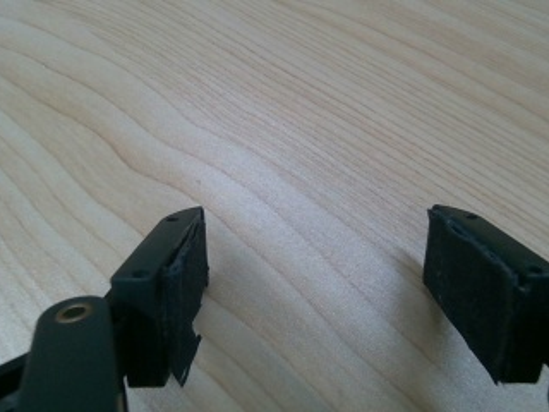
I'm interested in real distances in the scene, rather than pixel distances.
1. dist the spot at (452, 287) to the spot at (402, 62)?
10.8 cm
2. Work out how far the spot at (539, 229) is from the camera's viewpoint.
11.5 cm
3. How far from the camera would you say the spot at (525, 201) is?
12.0 cm
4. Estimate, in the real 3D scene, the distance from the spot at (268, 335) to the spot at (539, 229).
9.1 cm
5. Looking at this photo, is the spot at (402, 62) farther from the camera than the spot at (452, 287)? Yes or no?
yes
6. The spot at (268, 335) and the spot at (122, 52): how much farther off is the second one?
5.8 cm
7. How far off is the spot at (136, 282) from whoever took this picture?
6.2 cm
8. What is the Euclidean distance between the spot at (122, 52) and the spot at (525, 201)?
16.5 cm
